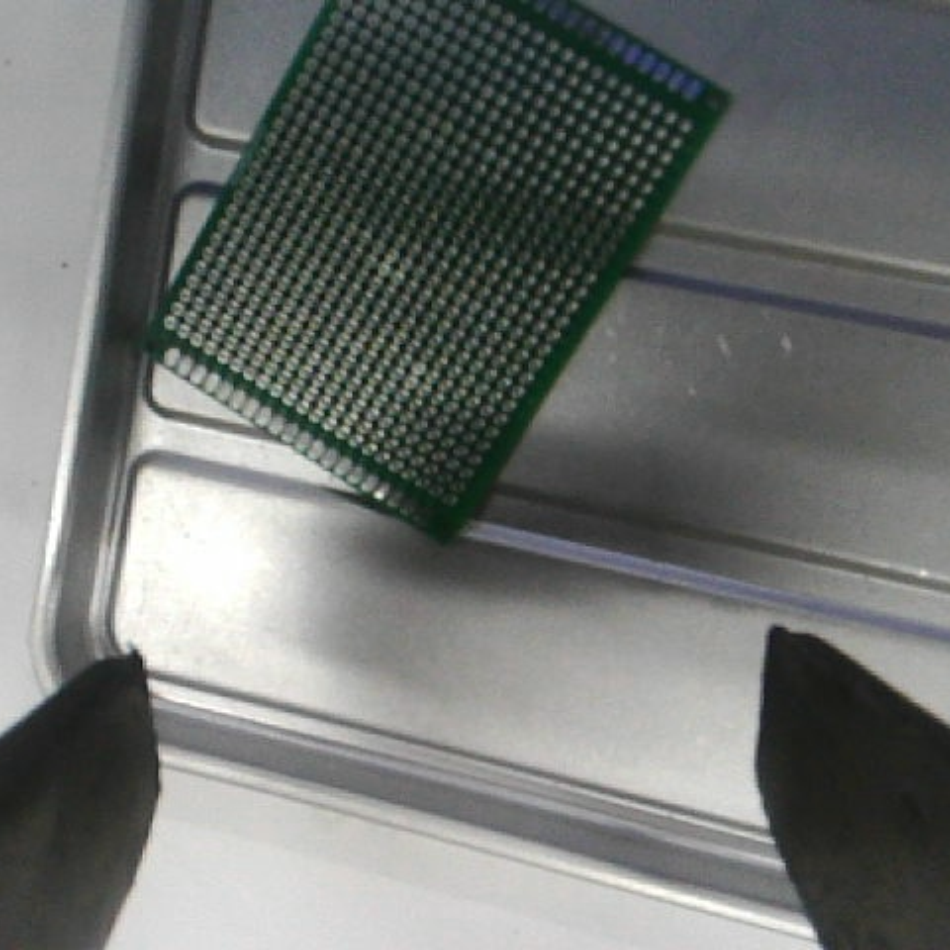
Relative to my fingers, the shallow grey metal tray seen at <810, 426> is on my right.
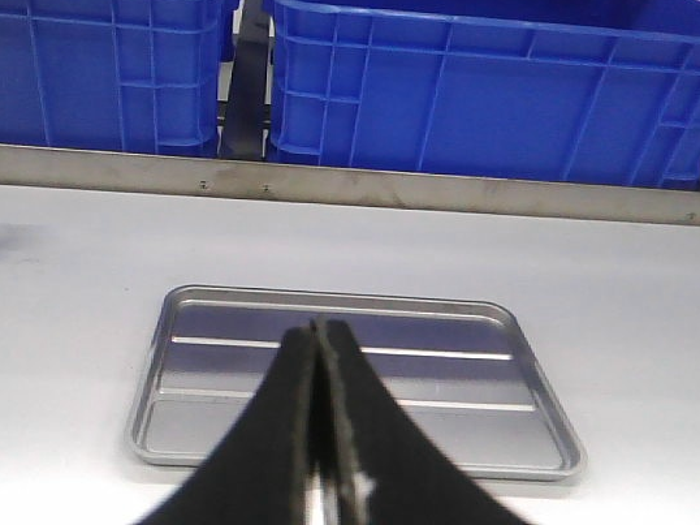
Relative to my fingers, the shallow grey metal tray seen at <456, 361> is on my right.
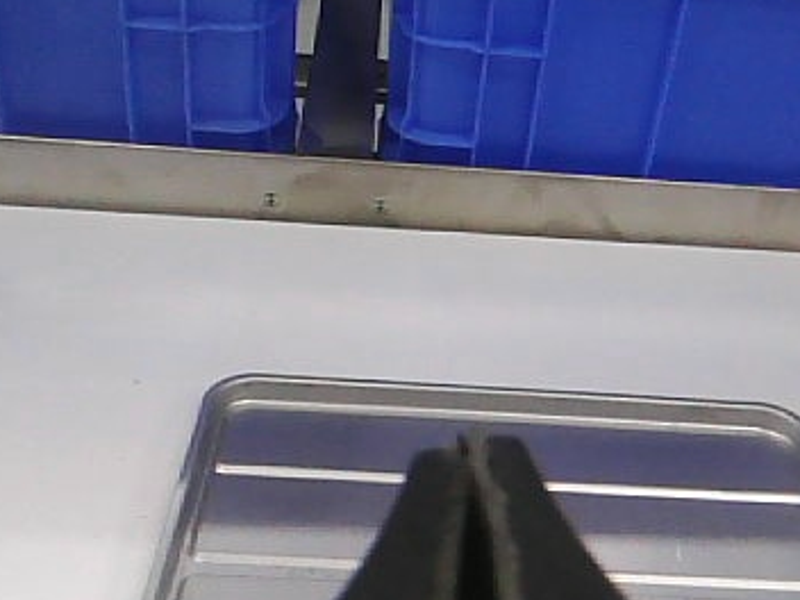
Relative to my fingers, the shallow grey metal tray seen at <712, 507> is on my right.
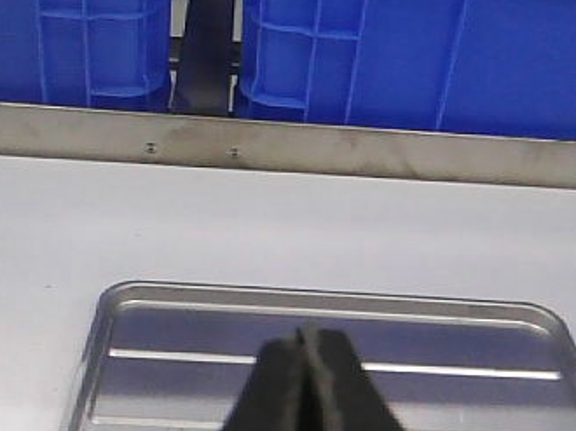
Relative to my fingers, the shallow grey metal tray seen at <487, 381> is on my right.
